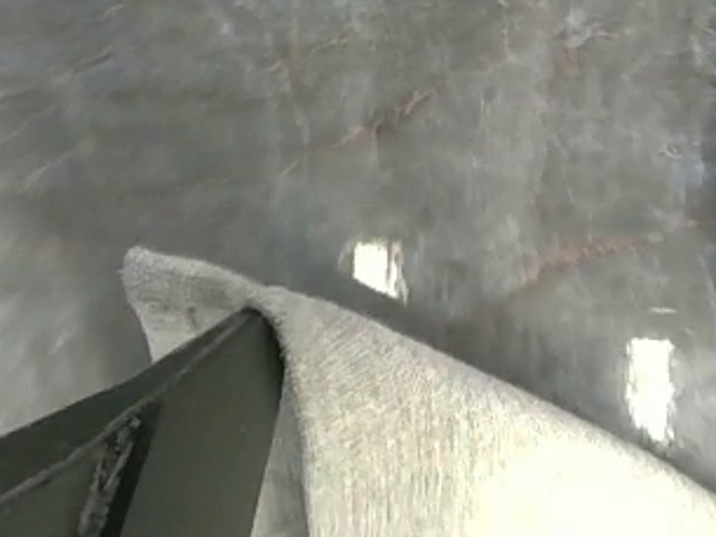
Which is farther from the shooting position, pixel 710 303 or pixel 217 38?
pixel 710 303

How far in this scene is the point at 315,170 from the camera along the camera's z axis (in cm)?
22.5

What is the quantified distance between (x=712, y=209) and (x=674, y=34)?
5.5cm

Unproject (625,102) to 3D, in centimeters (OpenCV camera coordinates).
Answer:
(7.4, -4.7, 24.8)

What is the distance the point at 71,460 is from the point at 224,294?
0.405 ft

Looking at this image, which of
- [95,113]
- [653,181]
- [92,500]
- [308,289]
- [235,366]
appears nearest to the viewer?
[92,500]

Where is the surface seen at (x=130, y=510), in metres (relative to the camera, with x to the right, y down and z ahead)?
(-0.022, 0.023, 0.096)

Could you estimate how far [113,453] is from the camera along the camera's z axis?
0.312ft

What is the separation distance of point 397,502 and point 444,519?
0.049ft

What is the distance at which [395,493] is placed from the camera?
0.23 metres

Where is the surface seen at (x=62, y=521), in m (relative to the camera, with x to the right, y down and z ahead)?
(-0.024, 0.021, 0.084)

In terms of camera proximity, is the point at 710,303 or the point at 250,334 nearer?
the point at 250,334

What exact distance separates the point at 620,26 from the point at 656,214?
55 millimetres

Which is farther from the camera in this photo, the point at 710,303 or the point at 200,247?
the point at 710,303

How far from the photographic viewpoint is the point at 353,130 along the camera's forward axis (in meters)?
0.23

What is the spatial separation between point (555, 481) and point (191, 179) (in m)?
0.12

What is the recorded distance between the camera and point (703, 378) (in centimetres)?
27.7

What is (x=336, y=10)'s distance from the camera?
0.22 metres

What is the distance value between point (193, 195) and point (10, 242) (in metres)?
0.04

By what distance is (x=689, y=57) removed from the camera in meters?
0.25

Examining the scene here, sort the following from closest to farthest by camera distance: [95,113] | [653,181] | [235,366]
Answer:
1. [235,366]
2. [95,113]
3. [653,181]

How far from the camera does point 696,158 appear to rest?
0.849 ft

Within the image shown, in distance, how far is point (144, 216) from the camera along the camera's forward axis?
21.6cm
